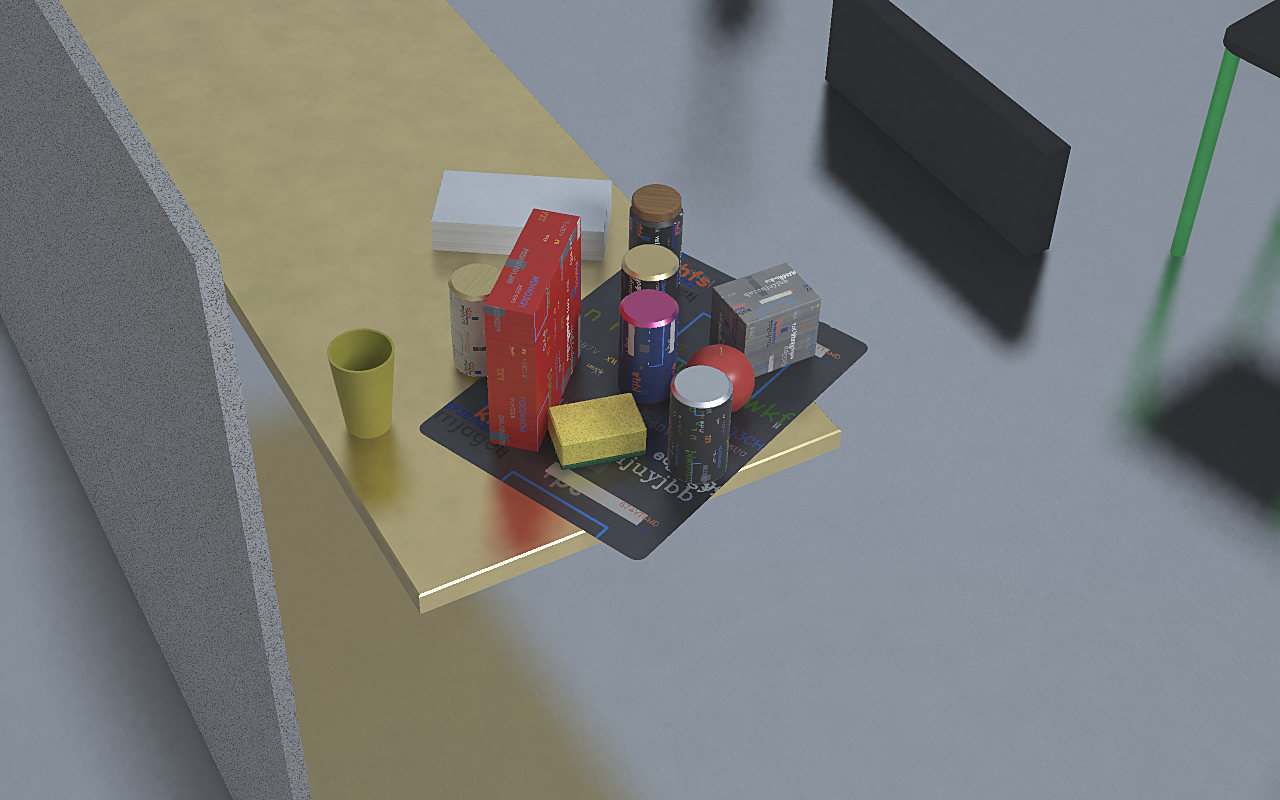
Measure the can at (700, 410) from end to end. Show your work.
Physical size ≈ 13.1 cm
Edges: (697, 483), (702, 366)
Size in pixels = sqrt((702 - 697)^2 + (483 - 366)^2) = 117 px
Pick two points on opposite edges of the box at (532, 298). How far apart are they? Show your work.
Physical size ≈ 26.4 cm
Edges: (532, 210), (532, 450)
Size in pixels = 450 - 210 = 240 px
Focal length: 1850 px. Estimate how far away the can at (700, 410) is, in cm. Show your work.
Distance = focal length * physical size / size in pixels = 1850 * 13.1 / 117 = 207.1 cm
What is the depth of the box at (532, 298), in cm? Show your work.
Distance = focal length * physical size / size in pixels = 1850 * 26.4 / 240 = 203.5 cm
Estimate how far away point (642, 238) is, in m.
2.177
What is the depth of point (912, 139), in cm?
356.9
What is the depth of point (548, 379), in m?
2.037
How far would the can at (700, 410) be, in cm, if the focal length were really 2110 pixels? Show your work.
Distance = focal length * physical size / size in pixels = 2110 * 13.1 / 117 = 236.2 cm
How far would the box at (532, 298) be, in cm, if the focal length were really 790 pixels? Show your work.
Distance = focal length * physical size / size in pixels = 790 * 26.4 / 240 = 86.9 cm
